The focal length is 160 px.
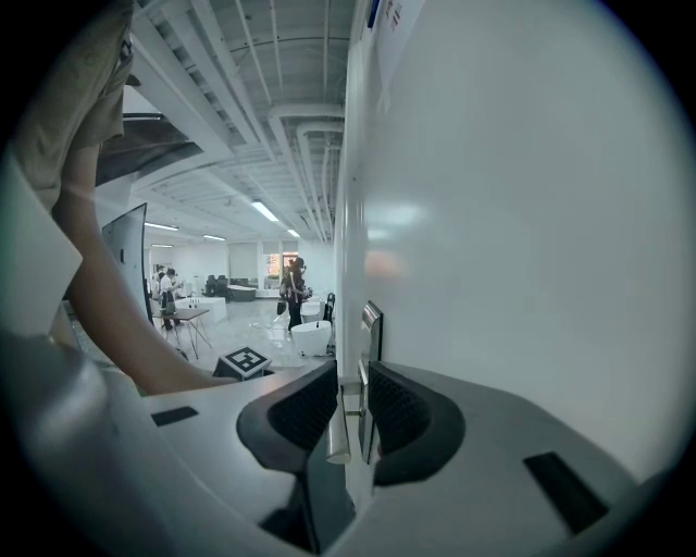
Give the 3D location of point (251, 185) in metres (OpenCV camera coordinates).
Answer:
(-1.653, -1.610, 2.274)

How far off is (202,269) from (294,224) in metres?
2.963

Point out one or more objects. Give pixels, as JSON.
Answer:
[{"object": "door handle", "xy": [337, 432]}]

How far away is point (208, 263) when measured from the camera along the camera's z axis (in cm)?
367.6

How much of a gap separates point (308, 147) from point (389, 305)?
5.214 ft

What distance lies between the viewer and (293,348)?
279.4cm

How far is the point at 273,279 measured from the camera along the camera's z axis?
4.122m

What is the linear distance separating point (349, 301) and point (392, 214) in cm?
24.3

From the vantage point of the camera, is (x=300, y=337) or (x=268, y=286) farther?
(x=268, y=286)

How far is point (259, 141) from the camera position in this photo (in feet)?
3.573

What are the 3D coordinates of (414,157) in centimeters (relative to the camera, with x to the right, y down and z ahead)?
(4.8, -9.4, 10.2)

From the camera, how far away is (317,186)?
207.5cm

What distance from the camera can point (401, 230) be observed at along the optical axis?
0.138 metres

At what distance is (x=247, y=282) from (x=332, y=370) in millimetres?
4875

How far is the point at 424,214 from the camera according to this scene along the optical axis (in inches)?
3.94

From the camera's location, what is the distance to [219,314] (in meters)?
3.608

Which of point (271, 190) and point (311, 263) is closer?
point (271, 190)

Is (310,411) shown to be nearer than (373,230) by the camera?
Yes
